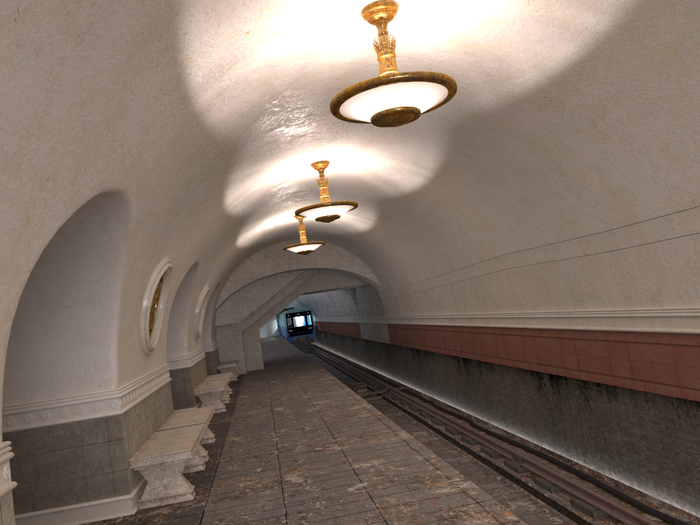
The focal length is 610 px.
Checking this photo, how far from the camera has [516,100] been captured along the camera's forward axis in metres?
6.22

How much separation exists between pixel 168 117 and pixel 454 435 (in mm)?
8942

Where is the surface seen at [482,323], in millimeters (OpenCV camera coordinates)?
(2499, 1156, 11455)

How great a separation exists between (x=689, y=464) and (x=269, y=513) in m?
4.40

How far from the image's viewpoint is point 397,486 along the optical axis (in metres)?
5.59

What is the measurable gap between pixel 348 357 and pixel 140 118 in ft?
90.2

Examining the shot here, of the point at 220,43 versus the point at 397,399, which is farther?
the point at 397,399

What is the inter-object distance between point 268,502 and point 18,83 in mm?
4312

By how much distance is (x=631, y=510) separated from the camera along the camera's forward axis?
6.27 metres

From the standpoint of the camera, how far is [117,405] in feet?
19.6

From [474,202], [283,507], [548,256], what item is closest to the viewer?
[283,507]

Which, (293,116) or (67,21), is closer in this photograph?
(67,21)

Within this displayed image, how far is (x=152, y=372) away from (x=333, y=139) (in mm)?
3933

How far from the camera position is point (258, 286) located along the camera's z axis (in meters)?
19.6

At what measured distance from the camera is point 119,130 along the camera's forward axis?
13.3 feet

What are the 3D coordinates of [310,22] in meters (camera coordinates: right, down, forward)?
(-0.31, -1.88, 4.74)

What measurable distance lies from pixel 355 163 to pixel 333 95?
3182 mm

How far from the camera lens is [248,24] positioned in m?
4.28

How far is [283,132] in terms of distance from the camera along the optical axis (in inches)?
291

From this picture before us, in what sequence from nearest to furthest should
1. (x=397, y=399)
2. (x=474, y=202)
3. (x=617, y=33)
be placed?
(x=617, y=33) < (x=474, y=202) < (x=397, y=399)

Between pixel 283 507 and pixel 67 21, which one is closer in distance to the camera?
pixel 67 21

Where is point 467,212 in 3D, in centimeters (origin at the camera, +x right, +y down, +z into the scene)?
(191, -80, 982)

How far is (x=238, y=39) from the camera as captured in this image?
4.41m
